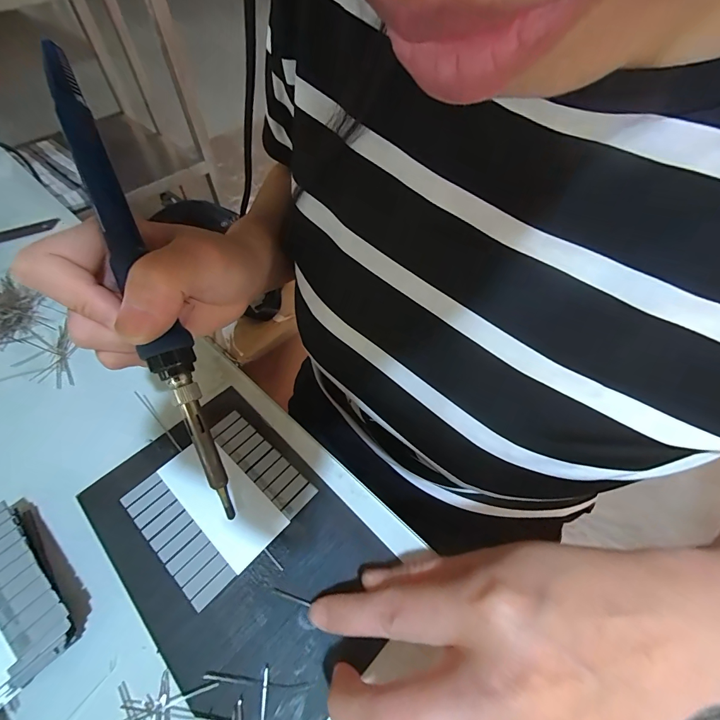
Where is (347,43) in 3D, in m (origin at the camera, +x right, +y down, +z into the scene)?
(-0.006, -0.153, 0.185)

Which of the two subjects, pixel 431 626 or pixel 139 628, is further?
pixel 139 628

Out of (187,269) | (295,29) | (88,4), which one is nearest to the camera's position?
(187,269)

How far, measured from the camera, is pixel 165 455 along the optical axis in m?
0.223

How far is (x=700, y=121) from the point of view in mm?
124

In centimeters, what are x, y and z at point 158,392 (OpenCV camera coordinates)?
(-13.7, 2.2, 25.2)

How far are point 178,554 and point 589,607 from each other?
18.7cm

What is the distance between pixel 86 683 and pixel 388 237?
25.7cm

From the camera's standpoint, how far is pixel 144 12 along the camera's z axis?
1094 millimetres

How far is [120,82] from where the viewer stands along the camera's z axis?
1.334 metres

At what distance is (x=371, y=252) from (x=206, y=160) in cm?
126.1

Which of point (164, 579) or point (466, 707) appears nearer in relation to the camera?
point (466, 707)

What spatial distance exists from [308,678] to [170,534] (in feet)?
0.323

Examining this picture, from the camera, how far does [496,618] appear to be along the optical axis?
127 millimetres

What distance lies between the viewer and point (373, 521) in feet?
0.668

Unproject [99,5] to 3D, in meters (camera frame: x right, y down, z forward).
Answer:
(-0.792, -1.076, 1.162)

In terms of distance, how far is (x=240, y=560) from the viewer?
0.614 feet

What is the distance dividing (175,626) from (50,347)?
22.0 cm

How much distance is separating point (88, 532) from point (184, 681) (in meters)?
0.094

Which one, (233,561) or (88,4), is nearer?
(233,561)

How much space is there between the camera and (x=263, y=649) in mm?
167

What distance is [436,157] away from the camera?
18.1 cm

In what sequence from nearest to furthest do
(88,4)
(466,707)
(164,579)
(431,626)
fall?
(466,707)
(431,626)
(164,579)
(88,4)
